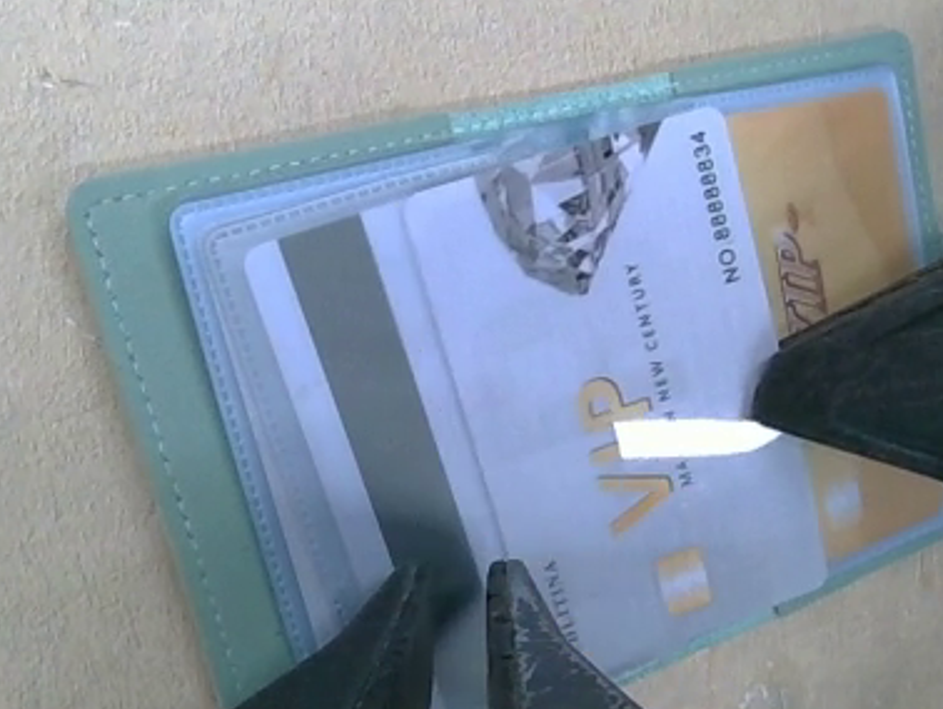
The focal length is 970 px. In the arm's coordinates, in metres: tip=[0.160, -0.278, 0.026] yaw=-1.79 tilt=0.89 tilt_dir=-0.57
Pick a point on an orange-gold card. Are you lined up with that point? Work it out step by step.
Orange-gold card: at (817, 161)
Going straight down, the gripper lands at: (439, 575)
Error right in the image ≈ 0.074 m
Error up in the image ≈ 0.073 m
Image right, in the arm's axes = (cos(yaw), sin(yaw)) = (cos(-1.79), sin(-1.79)) = (-0.217, -0.976)
Image up, in the arm's axes = (-sin(yaw), cos(yaw)) = (0.976, -0.217)
Move = error right × image right + error up × image up = 0.074 × (-0.217, -0.976) + 0.073 × (0.976, -0.217) = (0.055, -0.088) m
New position = tip + move = (0.160, -0.278) + (0.055, -0.088) = (0.215, -0.366) m
Distance to move = √(0.055² + (-0.088)²) = 0.104 m
Lined up (within 0.02 m)? 0.104 ≥ 0.02, so no
